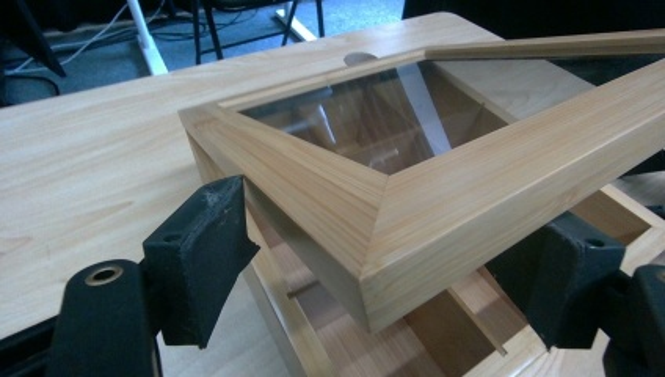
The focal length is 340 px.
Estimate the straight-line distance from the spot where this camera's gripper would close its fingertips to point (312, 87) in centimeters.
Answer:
19.1

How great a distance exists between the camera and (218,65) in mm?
439

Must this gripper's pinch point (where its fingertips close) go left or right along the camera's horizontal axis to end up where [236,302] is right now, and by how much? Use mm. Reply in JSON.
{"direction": "left", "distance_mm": 76}

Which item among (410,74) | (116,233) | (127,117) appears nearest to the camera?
(116,233)

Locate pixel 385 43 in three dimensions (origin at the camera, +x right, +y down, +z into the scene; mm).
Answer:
(78, -216, 504)

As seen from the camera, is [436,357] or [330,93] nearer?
[436,357]

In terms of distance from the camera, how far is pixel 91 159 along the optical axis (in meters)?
0.316

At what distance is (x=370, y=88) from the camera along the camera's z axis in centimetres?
29.1

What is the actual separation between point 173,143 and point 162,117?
0.049 m

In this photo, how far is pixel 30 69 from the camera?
145.6 centimetres

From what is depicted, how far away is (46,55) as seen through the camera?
3.865 feet

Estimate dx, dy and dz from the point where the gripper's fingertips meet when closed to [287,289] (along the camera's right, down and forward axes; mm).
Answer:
(-31, 41, 50)

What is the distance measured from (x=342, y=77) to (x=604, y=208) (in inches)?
8.44

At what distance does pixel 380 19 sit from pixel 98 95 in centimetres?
192.8

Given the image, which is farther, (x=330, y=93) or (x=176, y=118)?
(x=176, y=118)

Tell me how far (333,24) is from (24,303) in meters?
1.988

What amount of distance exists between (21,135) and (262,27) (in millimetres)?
1649

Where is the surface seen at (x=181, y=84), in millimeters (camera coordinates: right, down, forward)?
(-182, -126, 407)

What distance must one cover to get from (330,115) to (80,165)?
236mm

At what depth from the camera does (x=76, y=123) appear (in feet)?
1.147

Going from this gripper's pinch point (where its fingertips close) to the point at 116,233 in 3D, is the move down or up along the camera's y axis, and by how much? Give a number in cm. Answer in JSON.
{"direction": "down", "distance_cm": 2.7}

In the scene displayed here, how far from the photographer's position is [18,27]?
118.0 centimetres

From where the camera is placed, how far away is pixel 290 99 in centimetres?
27.2

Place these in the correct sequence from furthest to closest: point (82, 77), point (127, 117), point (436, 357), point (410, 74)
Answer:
point (82, 77) → point (127, 117) → point (410, 74) → point (436, 357)

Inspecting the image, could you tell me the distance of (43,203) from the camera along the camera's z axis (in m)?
0.281

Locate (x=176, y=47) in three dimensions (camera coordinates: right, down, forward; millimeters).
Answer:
(-761, -686, 1649)

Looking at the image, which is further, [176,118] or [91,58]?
[91,58]
